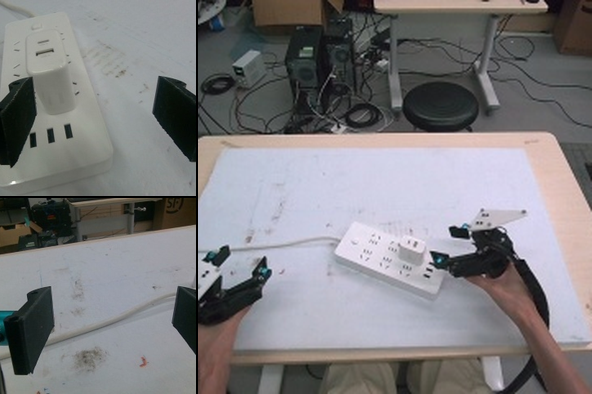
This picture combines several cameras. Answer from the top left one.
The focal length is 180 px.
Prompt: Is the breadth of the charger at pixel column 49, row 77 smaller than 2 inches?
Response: Yes

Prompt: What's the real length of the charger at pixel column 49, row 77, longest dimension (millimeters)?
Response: Approx. 65 millimeters

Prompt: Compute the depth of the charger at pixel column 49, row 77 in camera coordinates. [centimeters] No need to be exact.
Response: Approx. 12 centimeters

